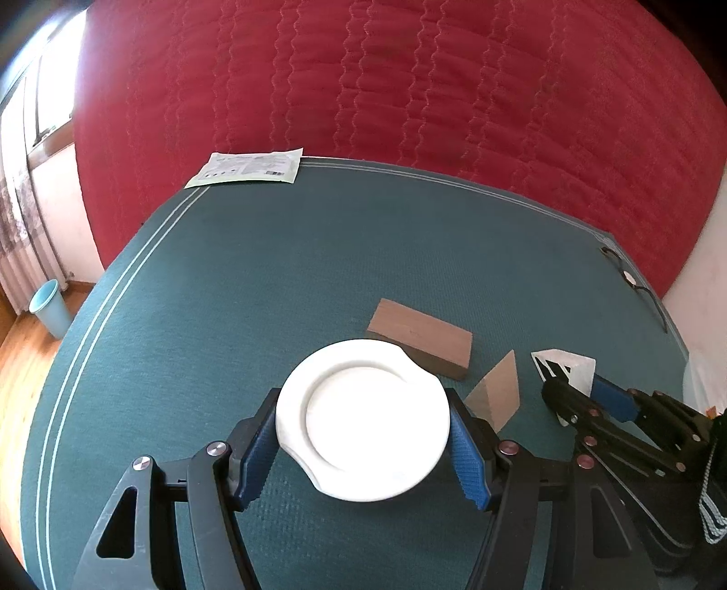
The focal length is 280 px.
- tan wedge-shaped wooden block (x, y): (497, 390)
- lens-to-point (351, 160) distance: 0.361m
- front-most of the brown rectangular wooden block, point (231, 429): point (231, 429)
- teal cloth-covered table position in the image: (281, 272)
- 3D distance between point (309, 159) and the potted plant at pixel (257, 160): potted plant not found
- direct distance point (271, 213)–the red quilted bedspread at pixel (409, 82): 0.283m
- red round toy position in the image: not found
